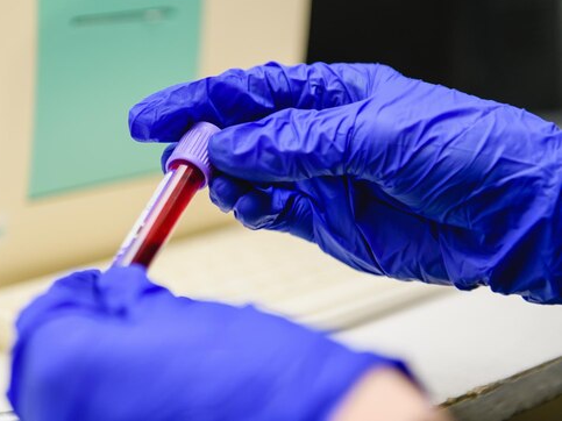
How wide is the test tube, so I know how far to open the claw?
1.4 centimeters
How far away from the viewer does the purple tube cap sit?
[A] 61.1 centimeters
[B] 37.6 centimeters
[A] 61.1 centimeters
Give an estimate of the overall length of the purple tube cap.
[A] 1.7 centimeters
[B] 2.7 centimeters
[B] 2.7 centimeters
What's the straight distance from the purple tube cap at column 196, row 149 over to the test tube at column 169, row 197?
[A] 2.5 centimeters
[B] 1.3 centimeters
[A] 2.5 centimeters
